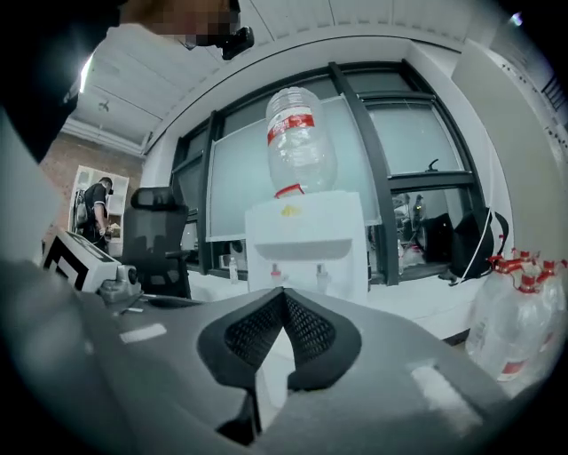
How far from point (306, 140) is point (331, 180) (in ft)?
0.465

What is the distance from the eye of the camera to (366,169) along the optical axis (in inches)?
33.67

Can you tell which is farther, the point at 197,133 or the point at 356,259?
the point at 197,133

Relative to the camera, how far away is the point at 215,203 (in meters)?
1.370

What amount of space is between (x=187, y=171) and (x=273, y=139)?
1931 mm

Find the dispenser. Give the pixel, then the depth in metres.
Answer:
(305, 239), 0.287 metres

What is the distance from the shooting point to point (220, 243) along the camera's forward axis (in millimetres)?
1371

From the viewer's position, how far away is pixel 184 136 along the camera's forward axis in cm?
179.1

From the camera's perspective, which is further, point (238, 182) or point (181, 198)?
point (181, 198)

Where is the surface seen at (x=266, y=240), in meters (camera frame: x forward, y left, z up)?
(0.327, 0.043, -0.039)

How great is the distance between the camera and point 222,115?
1.544m

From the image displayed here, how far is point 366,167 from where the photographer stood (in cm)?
85.5

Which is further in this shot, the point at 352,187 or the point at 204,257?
the point at 204,257

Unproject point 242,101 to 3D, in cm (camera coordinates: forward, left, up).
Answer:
(136.3, 54.4, 161.7)

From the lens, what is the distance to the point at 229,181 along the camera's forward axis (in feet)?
4.290

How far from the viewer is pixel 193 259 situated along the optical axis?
150.5cm

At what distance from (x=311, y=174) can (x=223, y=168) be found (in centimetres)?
133.9

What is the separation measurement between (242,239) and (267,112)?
102.8 centimetres
